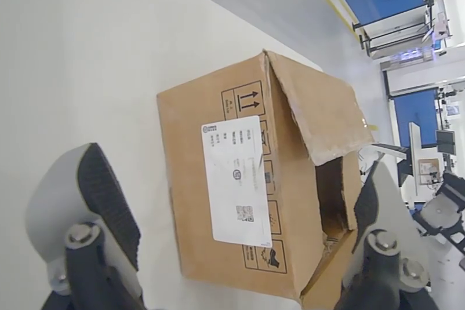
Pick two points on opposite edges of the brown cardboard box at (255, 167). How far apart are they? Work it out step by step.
Real span ≈ 24.6 cm
Edges: (236, 286), (275, 54)
Span in pixels = √((275 − 236)² + (286 − 54)²) = 235 px
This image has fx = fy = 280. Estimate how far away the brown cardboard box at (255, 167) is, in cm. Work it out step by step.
Depth = focal length × real span / span in pixels = 280 × 24.6 / 235 = 29.3 cm
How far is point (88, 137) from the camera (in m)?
0.28
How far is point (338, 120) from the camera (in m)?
0.37
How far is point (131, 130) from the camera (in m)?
0.32
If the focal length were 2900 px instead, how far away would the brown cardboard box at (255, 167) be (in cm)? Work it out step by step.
Depth = focal length × real span / span in pixels = 2900 × 24.6 / 235 = 303.6 cm
